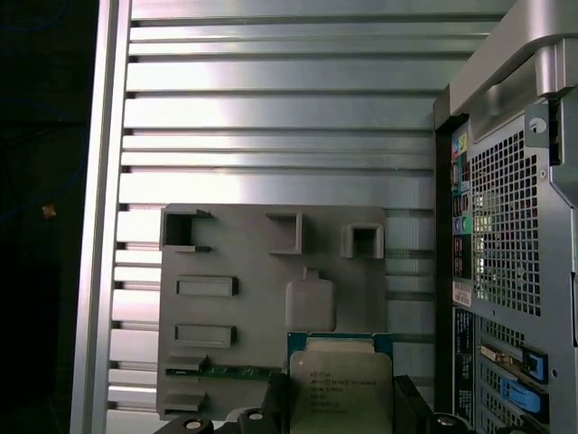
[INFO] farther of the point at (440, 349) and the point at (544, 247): point at (440, 349)
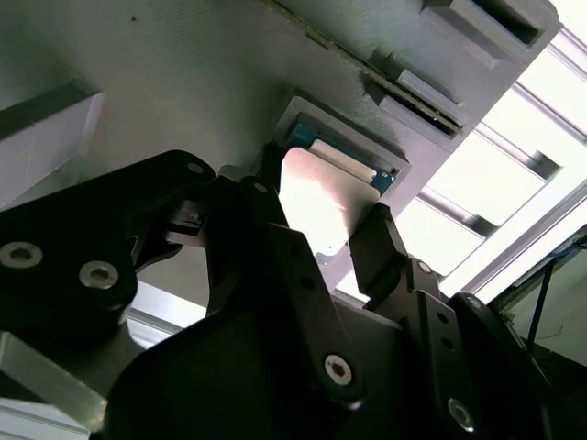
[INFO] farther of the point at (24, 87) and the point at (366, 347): point at (24, 87)
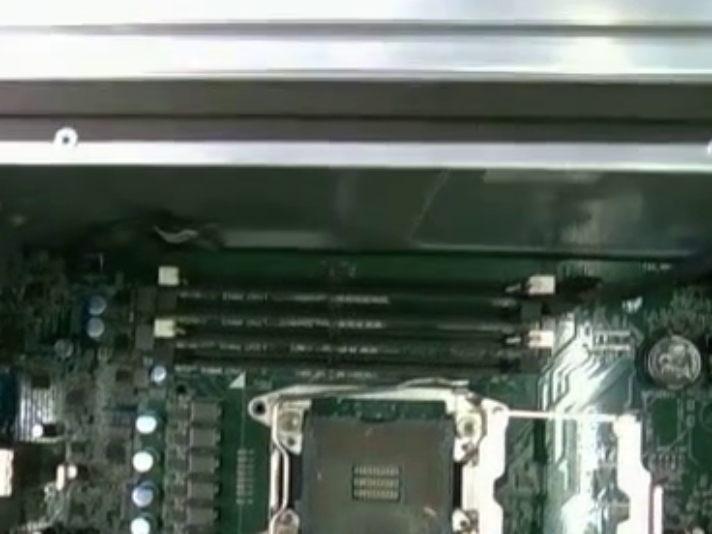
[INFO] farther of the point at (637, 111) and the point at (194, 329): point at (194, 329)
